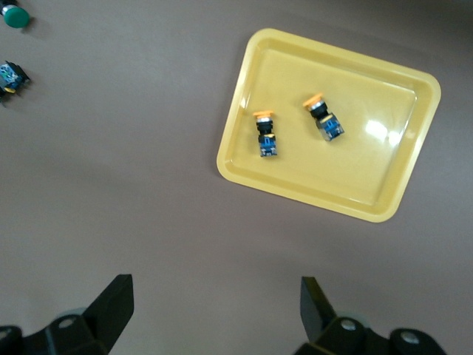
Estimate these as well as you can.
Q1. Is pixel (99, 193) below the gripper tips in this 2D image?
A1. no

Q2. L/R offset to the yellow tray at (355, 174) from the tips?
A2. right 23.0 centimetres

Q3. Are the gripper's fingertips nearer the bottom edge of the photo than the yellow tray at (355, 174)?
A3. yes

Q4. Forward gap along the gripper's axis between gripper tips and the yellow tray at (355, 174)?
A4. 36.4 centimetres

